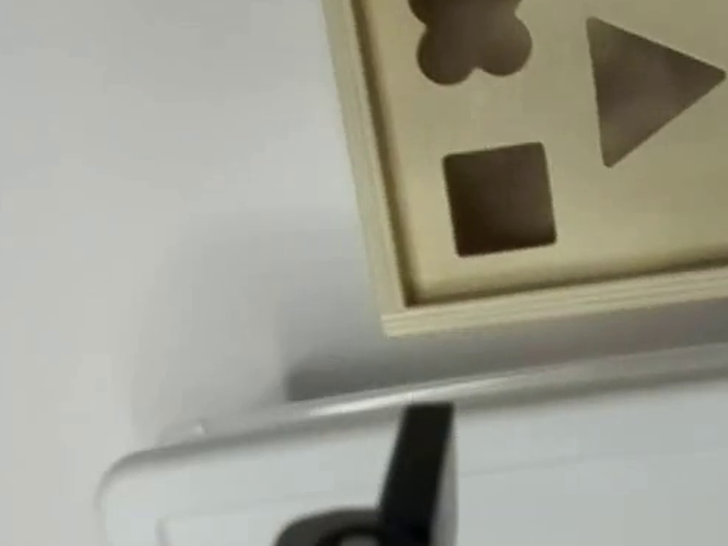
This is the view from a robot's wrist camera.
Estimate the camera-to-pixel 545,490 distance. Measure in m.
0.375
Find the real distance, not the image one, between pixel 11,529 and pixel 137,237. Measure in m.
0.173
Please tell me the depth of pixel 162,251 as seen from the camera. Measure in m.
0.538
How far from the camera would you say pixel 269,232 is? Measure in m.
0.522
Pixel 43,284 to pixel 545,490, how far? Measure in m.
0.293
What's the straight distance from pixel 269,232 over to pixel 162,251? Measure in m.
0.055
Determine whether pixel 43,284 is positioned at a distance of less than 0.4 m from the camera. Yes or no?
no
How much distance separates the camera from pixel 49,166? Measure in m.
0.547
